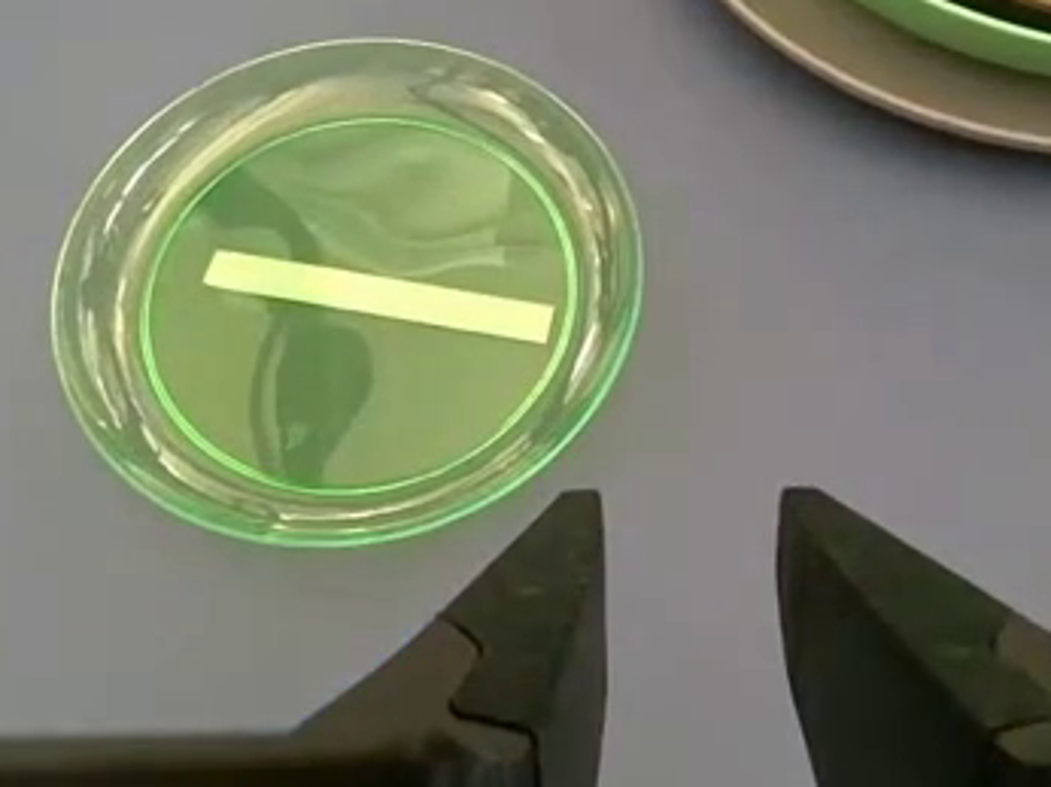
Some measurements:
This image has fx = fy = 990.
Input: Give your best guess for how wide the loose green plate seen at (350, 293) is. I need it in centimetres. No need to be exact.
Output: 16 cm
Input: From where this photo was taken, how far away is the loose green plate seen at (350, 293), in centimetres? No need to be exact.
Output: 28 cm
